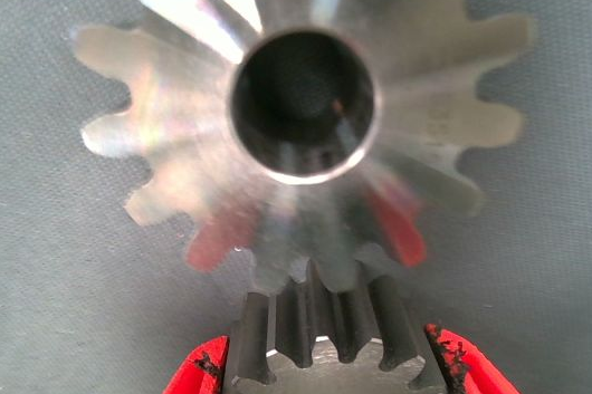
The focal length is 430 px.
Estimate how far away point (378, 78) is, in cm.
6.2
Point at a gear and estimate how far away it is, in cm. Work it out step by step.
Location: (307, 108)
Edge pixels: (83, 129), (519, 129)
Apparent size = 519 − 83 = 436 px
Actual size ≈ 7.2 cm
Distance from the camera = focal length × actual size / apparent size = 430 × 7.2 / 436 = 7.1 cm
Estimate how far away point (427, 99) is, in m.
0.064
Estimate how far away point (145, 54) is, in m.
0.068
